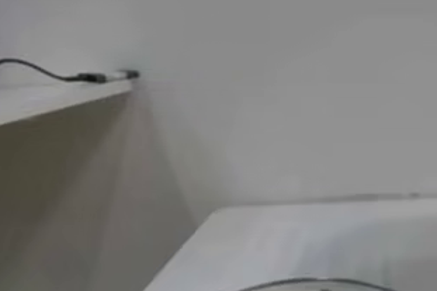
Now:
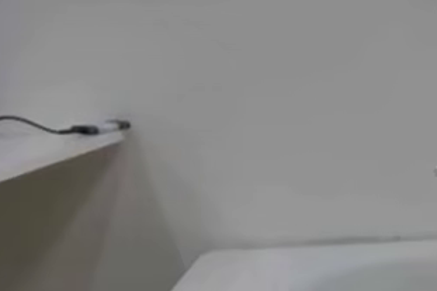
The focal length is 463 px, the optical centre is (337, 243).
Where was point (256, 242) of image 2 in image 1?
[269, 199]
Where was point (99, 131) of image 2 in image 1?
[106, 79]
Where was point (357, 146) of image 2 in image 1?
[375, 98]
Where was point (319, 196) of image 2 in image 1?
[335, 151]
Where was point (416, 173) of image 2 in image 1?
[436, 127]
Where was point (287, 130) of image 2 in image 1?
[302, 80]
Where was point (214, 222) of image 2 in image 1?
[226, 178]
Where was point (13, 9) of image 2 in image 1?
out of view
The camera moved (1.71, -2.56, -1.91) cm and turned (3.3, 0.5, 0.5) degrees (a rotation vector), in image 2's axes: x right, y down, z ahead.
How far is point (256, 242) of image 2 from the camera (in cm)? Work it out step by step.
Same point in image 1: (269, 199)
Lens distortion: small
Without the rotation = (269, 199) rotated by (-3.3, -0.5, -0.5) degrees = (265, 226)
Disparity in y = 226 - 242 = -16 px
Pixels from centre = 226 - 243 = -17 px
Depth = (focal length * move down - pixels from centre * move ahead) / disparity = (463 * (-2.56) - (-17) * (-1.91)) / (-16) = (-1185.28 - 32.47) / (-16) = -1217.75 / (-16) = 76.1 cm
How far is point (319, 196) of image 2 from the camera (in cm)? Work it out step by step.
Same point in image 1: (335, 151)
Lens distortion: small
Without the rotation = (335, 151) rotated by (-3.3, -0.5, -0.5) degrees = (330, 178)
Disparity in y = 178 - 196 = -18 px
Pixels from centre = 178 - 243 = -65 px
Depth = (focal length * move down - pixels from centre * move ahead) / disparity = (463 * (-2.56) - (-65) * (-1.91)) / (-18) = (-1185.28 - 124.15) / (-18) = -1309.43 / (-18) = 72.7 cm
